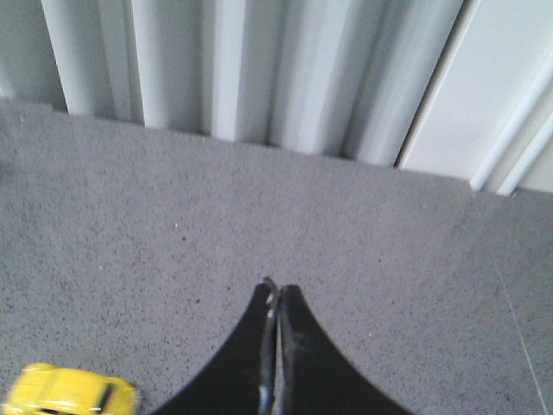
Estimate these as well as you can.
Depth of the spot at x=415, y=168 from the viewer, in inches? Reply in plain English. From the lens, the spot at x=415, y=168 is about 27.3 in away.
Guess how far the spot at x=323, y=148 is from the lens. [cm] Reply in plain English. In camera coordinates, the spot at x=323, y=148 has a depth of 70.2 cm.
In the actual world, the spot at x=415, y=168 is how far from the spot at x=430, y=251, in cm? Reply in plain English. The straight-line distance between the spot at x=415, y=168 and the spot at x=430, y=251 is 17.3 cm.
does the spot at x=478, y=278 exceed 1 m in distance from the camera no
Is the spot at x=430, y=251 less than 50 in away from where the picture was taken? yes
